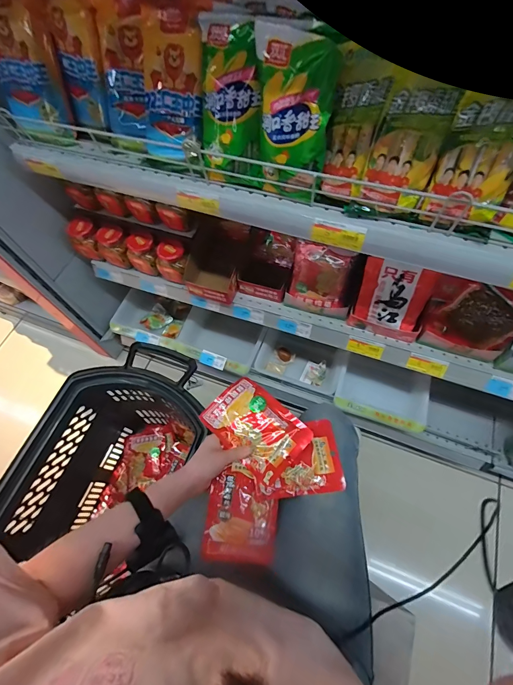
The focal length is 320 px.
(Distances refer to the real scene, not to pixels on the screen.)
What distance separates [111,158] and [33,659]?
680 mm

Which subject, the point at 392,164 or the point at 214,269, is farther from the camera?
the point at 214,269

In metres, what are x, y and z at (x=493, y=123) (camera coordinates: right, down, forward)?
(0.271, -0.250, 0.364)

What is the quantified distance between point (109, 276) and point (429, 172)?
0.81m

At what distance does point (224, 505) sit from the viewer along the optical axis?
1.606ft

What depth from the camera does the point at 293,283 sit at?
2.381 ft

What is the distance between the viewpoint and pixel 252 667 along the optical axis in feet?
0.80

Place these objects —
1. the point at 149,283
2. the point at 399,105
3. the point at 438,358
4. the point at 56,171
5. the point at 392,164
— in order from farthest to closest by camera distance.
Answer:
the point at 149,283
the point at 438,358
the point at 56,171
the point at 392,164
the point at 399,105

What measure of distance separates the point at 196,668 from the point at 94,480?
78.4 centimetres

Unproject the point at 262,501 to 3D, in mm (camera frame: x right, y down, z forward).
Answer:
(10, 249, 497)

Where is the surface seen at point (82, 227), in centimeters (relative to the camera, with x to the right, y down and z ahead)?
(-43.6, -28.8, 79.7)

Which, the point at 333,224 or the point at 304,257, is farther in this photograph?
the point at 304,257

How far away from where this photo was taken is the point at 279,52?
1.196 feet

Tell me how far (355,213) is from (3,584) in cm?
58.9

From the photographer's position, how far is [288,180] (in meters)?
0.48

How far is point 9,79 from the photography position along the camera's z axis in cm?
55.8

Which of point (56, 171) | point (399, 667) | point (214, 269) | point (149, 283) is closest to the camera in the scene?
point (399, 667)

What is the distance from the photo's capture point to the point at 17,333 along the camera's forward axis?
1.29m

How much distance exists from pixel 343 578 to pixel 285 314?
1.708 feet

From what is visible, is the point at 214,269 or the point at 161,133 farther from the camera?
the point at 214,269

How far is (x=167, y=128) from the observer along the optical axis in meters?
0.52

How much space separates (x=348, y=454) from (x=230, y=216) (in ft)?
1.51

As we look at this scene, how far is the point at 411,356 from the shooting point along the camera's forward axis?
0.72 metres
